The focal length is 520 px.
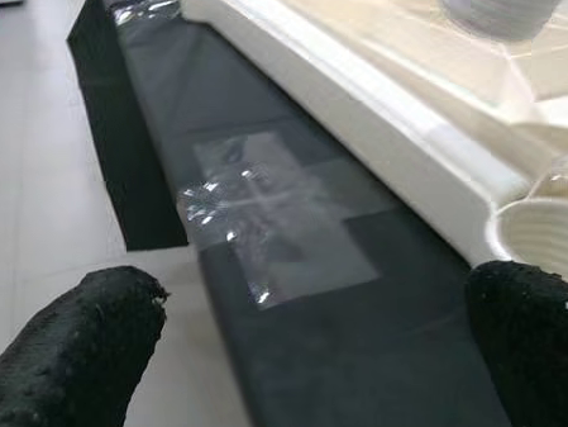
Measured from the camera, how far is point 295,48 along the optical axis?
1.298 ft

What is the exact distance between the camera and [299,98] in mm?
388

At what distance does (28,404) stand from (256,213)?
8.78 inches

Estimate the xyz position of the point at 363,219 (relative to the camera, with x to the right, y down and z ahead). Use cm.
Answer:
(4.2, 0.4, 27.4)

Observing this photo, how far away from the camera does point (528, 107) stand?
33.5 cm

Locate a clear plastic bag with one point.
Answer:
[268,223]

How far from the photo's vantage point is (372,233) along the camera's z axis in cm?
26.5

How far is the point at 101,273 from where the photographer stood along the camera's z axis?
3.76 inches

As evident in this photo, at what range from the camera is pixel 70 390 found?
6.5cm

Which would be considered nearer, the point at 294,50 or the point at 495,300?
the point at 495,300

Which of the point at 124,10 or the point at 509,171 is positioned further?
the point at 124,10

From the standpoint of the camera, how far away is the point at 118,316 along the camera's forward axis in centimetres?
8.4

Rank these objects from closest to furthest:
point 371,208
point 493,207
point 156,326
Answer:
point 156,326 < point 493,207 < point 371,208

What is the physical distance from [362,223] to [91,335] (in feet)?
0.69

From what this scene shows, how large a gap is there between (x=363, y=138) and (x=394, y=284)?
112 mm

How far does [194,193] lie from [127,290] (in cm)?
21.3

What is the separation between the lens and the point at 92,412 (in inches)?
2.77

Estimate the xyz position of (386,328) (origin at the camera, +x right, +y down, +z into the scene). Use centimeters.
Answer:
(4.2, 4.8, 21.1)
